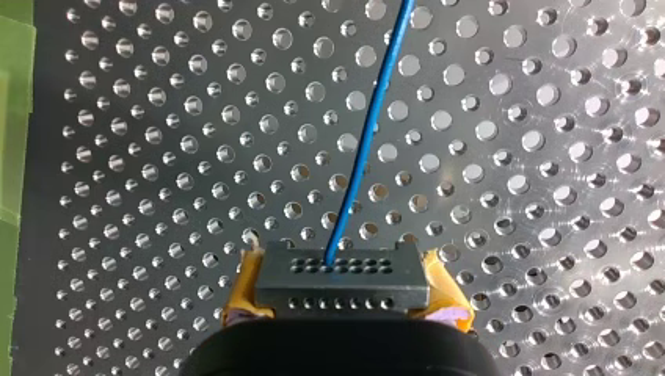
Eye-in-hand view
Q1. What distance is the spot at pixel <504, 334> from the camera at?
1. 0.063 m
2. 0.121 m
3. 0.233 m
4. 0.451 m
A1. 3. 0.233 m

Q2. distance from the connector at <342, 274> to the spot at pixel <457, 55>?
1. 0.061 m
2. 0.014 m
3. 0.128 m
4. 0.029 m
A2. 3. 0.128 m

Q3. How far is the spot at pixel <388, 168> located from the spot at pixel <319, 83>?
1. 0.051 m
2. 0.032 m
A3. 1. 0.051 m

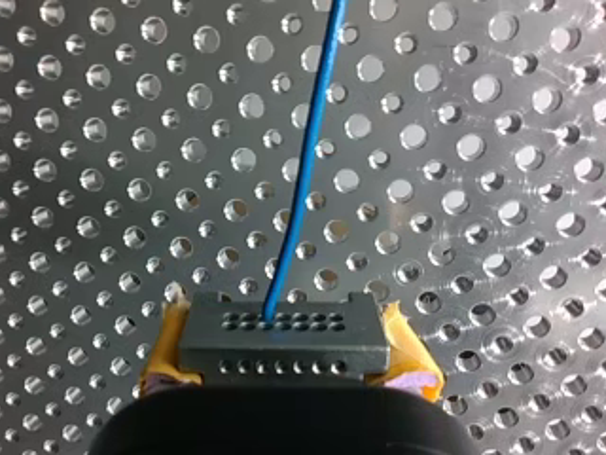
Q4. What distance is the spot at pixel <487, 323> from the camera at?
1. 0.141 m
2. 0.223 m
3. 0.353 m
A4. 2. 0.223 m

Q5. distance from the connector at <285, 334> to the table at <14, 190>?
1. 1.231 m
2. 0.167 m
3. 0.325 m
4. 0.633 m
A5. 2. 0.167 m

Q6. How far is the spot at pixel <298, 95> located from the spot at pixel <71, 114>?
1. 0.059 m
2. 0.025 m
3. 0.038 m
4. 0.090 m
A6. 4. 0.090 m

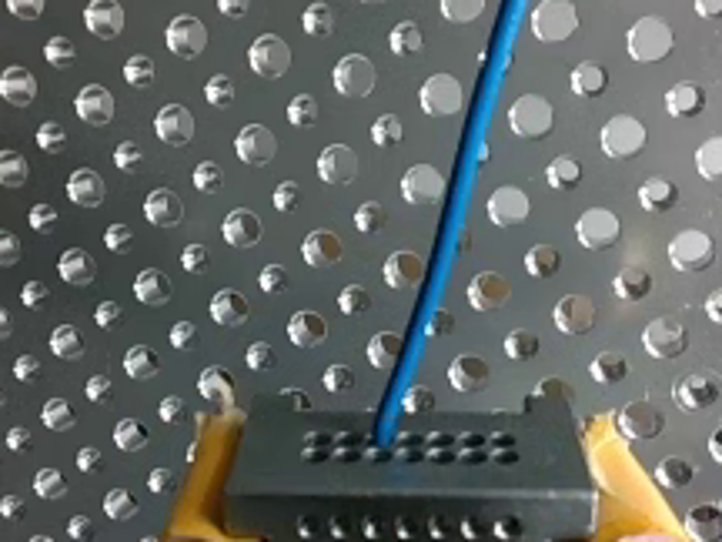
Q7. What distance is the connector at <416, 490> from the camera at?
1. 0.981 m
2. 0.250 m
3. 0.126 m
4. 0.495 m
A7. 3. 0.126 m

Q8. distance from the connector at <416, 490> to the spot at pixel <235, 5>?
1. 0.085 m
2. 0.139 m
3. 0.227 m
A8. 2. 0.139 m

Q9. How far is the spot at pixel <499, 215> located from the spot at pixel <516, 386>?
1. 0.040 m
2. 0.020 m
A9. 1. 0.040 m

